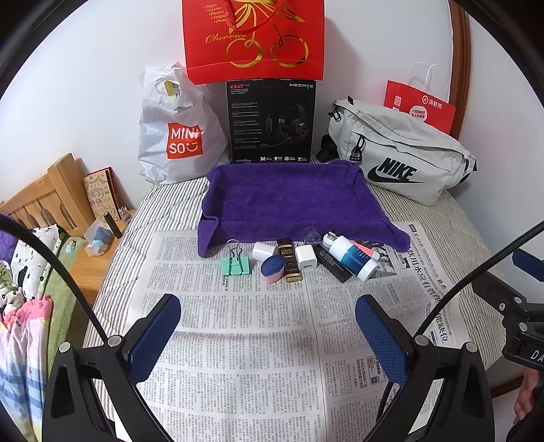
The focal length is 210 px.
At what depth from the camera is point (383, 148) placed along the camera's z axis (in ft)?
1.312

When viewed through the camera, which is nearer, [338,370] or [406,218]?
[338,370]

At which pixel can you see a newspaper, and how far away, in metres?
[245,340], 0.232 metres

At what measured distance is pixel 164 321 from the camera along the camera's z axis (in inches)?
3.34

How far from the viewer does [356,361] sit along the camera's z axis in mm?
205

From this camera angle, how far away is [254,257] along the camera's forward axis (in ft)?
1.018

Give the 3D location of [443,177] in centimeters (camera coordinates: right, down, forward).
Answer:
(41.5, -13.9, 35.0)

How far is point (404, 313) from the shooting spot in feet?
0.782

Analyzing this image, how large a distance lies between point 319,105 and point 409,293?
0.526m

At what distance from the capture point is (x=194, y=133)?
388mm

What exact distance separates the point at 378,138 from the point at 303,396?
0.512 metres

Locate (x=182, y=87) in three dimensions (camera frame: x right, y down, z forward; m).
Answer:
(-0.159, -0.274, 0.288)

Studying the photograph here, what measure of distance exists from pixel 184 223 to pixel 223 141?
0.778ft

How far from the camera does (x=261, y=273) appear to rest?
27.9cm

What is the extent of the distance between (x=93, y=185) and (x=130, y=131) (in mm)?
277

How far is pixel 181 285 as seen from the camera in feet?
0.952

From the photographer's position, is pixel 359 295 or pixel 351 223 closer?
pixel 359 295
